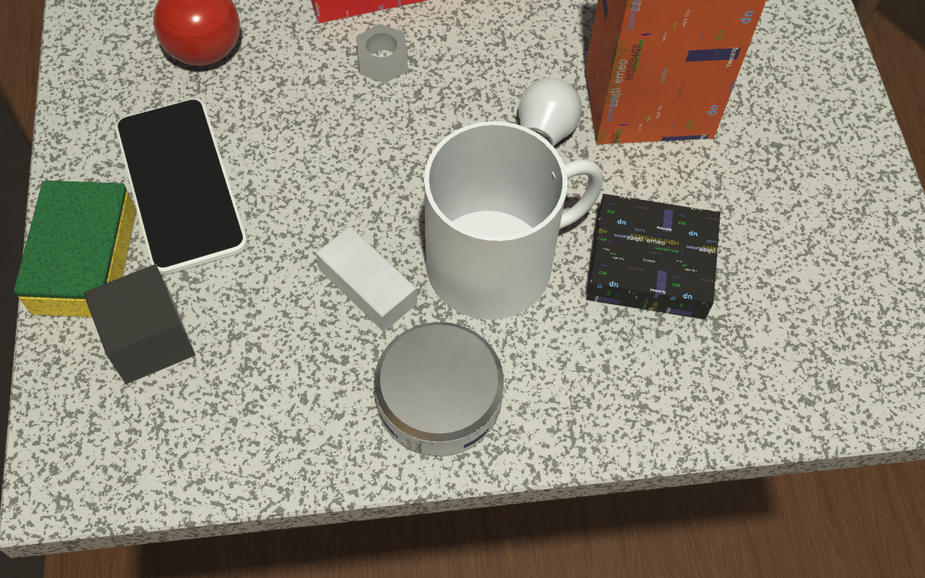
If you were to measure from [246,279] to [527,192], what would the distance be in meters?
0.210

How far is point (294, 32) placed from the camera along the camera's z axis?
2.884 ft

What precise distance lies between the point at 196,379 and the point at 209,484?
76mm

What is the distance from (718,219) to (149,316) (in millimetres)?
400

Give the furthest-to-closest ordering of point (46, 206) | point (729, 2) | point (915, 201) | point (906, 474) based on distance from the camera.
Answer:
point (906, 474) → point (915, 201) → point (46, 206) → point (729, 2)

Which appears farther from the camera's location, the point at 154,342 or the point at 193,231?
the point at 193,231

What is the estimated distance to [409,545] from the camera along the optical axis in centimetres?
155.7

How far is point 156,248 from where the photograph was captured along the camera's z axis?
772 mm

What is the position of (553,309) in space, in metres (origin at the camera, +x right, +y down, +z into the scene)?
(0.065, 0.015, 0.764)

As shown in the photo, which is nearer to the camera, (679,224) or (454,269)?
(454,269)

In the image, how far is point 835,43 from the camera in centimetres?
88.4

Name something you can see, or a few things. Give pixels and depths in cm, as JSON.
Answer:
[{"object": "cube", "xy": [139, 324], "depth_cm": 69.7}, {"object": "box", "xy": [366, 278], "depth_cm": 74.4}]

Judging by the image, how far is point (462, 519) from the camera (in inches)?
62.07

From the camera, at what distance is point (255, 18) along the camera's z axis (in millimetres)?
886

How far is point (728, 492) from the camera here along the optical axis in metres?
1.603

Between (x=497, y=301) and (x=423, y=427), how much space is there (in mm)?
107

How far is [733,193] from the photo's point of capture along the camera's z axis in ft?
2.667

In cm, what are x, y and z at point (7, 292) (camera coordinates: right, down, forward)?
(-63.0, 0.5, 148.7)
